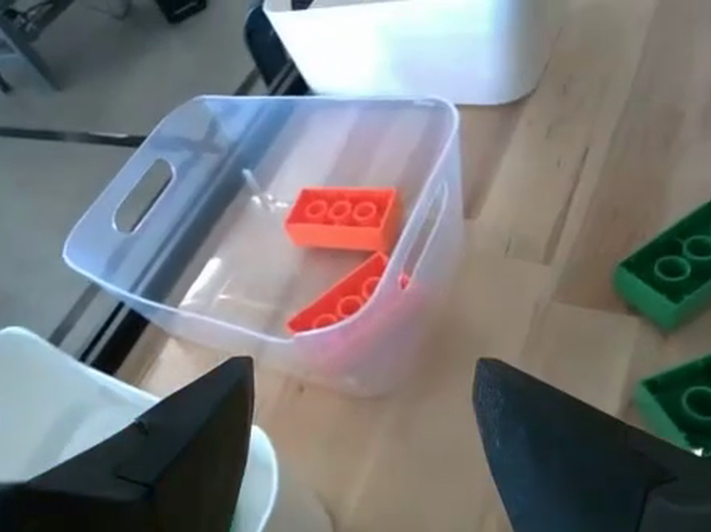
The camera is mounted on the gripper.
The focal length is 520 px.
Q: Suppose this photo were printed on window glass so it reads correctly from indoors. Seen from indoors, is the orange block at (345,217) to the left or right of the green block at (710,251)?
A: left
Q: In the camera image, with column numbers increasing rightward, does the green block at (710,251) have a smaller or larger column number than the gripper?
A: larger
